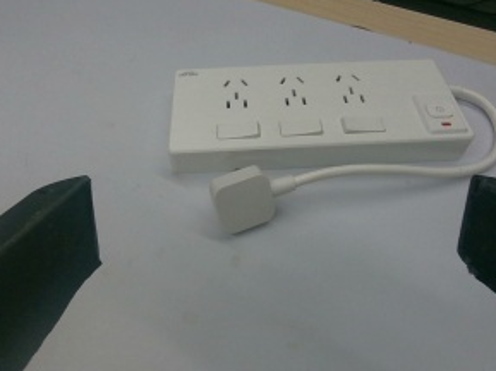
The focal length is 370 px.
In a swap of the power strip located at 359,112 and the plug located at 242,196, is the plug located at 242,196's trip across the image toward the left or right? Right
If the photo were flipped upside down, which of the plug located at 242,196 or the power strip located at 359,112 would end up nearer the bottom edge? The power strip
